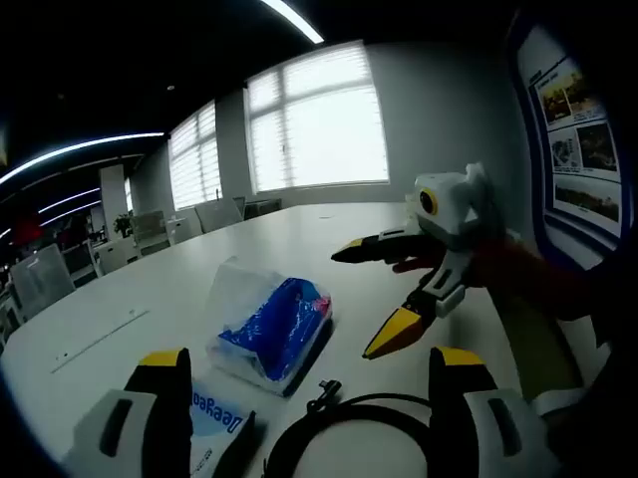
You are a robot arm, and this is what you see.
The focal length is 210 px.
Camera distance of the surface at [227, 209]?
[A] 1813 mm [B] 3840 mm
[A] 1813 mm
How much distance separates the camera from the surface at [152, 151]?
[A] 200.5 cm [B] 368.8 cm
[B] 368.8 cm
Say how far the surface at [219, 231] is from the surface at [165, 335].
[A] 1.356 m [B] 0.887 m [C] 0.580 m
[B] 0.887 m
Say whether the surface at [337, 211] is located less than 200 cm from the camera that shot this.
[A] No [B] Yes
[B] Yes
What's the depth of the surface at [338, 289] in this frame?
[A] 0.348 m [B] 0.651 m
[A] 0.348 m
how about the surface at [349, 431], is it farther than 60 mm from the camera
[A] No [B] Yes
[B] Yes
